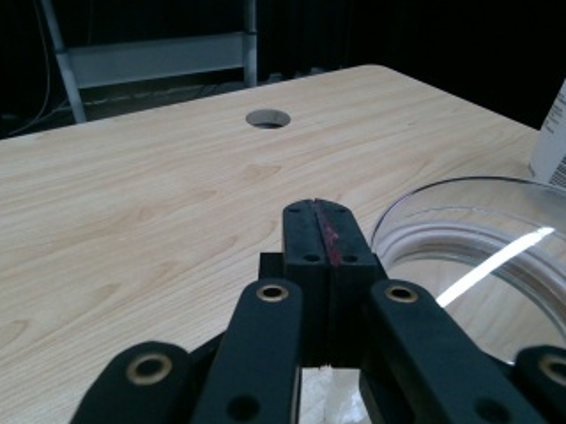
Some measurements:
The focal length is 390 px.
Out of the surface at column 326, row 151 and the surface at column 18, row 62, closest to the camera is the surface at column 326, row 151.
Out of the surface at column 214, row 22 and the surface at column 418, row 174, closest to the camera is the surface at column 418, row 174.
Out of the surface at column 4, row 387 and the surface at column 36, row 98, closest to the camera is the surface at column 4, row 387.
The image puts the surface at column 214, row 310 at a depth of 8.8 in.
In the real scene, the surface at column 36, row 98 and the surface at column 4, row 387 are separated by 66.0 in, point to point.
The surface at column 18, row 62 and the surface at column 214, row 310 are 65.3 in apart.
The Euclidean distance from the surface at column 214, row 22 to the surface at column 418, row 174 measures 60.3 in.
